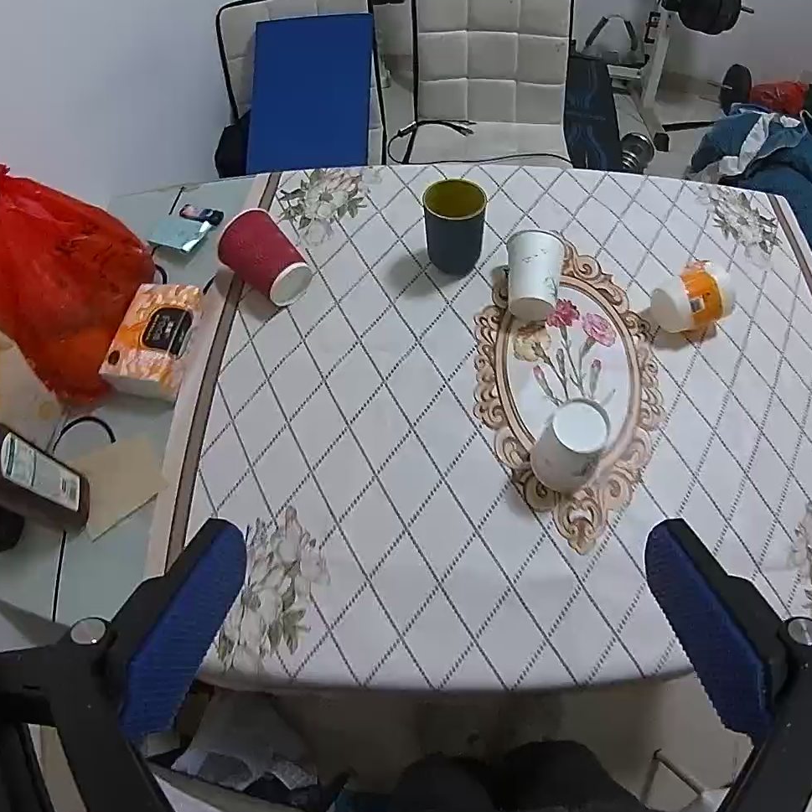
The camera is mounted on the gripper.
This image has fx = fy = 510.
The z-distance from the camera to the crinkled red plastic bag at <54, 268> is 0.477 meters.
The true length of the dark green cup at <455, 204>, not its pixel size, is 0.119 meters.
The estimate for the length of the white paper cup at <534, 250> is 0.108 meters.
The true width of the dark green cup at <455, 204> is 0.067 meters.
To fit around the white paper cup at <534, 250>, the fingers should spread 0.059 meters.
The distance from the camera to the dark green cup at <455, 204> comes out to 0.587 meters.
